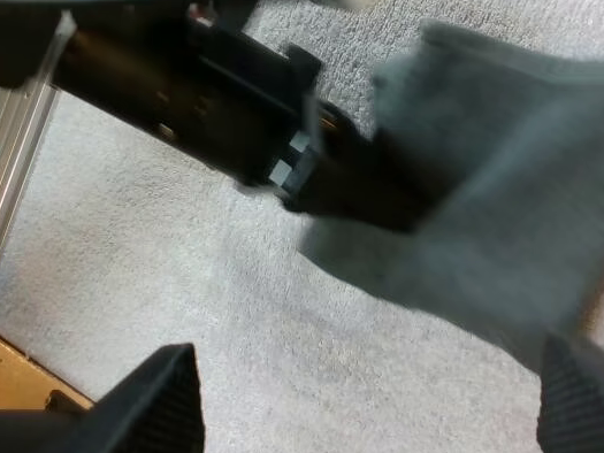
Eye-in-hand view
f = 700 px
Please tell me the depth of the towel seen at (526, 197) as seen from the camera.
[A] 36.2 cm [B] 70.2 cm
[A]
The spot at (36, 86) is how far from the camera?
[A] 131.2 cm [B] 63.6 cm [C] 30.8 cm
[B]
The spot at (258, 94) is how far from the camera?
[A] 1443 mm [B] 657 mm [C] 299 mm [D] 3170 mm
[C]
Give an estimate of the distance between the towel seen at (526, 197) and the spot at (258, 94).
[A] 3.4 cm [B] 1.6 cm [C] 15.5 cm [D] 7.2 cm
[C]
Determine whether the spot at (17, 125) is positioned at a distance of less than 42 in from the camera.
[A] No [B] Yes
[B]
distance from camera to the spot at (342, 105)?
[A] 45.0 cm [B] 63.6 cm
[A]
